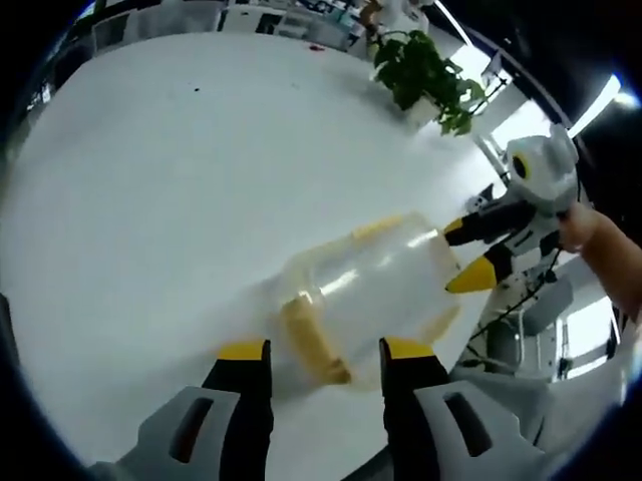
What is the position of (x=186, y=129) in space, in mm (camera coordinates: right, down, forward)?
(-187, -148, 210)

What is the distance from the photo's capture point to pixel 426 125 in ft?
2.15

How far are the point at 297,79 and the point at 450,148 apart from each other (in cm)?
63.0

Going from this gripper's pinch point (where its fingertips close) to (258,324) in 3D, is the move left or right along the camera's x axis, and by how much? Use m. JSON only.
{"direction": "left", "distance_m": 0.056}

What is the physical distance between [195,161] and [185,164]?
13mm

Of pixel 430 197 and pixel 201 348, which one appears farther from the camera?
pixel 430 197

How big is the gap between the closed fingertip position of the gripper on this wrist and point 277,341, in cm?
7.1

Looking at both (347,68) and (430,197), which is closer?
(430,197)

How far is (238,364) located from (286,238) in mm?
150

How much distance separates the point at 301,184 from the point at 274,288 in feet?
0.43

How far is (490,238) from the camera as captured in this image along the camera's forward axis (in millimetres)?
202

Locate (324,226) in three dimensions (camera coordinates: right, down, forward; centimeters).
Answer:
(-0.2, -1.6, 24.2)

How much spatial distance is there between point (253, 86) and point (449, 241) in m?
0.42

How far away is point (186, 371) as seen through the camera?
12.0cm

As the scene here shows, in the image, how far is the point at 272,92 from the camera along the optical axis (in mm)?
323

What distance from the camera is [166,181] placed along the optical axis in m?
0.17

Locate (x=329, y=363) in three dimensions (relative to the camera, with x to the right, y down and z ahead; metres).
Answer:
(0.002, 0.073, 0.112)

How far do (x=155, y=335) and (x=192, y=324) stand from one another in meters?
0.04

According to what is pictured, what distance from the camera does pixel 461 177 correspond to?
58.0 centimetres

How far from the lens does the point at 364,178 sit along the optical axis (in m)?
0.32

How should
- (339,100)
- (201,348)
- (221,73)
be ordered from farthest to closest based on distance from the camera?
(339,100), (221,73), (201,348)

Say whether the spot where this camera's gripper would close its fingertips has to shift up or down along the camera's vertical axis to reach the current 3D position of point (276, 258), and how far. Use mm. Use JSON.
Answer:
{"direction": "up", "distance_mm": 34}

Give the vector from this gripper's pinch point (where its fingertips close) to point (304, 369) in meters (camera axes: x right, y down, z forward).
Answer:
(-0.017, 0.065, 0.042)

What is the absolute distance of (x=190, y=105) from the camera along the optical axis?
0.23 m

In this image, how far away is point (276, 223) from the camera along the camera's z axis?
0.22 m

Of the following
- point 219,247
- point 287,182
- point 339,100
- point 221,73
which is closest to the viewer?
point 219,247

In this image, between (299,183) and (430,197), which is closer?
(299,183)
